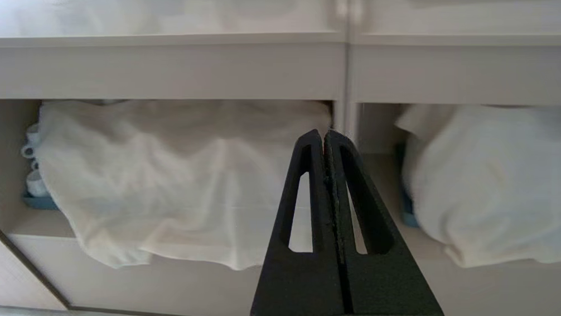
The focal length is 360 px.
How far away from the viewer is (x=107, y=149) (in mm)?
841

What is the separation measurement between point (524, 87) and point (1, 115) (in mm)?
1073

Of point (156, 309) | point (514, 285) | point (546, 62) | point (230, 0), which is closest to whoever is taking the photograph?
point (546, 62)

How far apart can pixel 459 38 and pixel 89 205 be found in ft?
2.752

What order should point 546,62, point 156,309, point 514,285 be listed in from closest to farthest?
point 546,62, point 514,285, point 156,309

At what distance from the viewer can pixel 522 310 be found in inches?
32.50

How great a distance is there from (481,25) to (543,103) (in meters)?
0.145

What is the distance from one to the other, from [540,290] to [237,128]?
0.745 metres

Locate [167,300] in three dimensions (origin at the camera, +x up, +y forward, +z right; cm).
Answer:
(-39.9, 102.5, -31.9)

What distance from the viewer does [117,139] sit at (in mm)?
838

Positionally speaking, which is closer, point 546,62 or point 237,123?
point 546,62

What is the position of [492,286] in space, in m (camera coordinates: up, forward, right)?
(-0.281, 0.777, 0.467)

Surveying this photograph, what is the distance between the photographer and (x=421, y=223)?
2.480 feet

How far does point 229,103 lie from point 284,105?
0.128m

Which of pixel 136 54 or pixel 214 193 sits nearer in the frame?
pixel 136 54

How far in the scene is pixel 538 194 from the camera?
2.216 ft

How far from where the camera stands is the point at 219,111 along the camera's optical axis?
82.9 centimetres

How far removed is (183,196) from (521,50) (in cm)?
67.6

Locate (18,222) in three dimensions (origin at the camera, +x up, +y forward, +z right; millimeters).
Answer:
(-161, 925, -655)

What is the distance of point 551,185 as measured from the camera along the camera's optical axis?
0.664 metres

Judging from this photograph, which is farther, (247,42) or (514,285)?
(514,285)

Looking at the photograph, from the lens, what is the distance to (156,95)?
22.14 inches

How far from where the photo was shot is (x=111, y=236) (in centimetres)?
86.4
